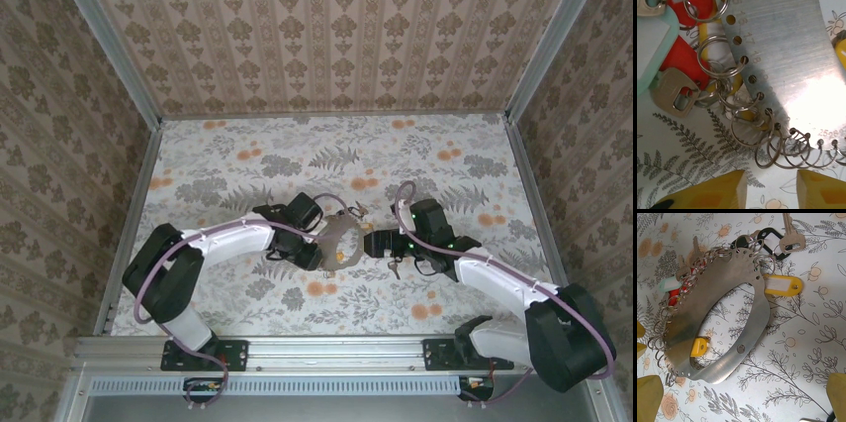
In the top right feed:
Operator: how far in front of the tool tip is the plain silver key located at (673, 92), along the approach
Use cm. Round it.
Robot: 2
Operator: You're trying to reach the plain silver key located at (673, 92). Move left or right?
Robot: left
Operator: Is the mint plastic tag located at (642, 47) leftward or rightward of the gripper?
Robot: left
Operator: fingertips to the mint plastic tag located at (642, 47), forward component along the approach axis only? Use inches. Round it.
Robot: 1
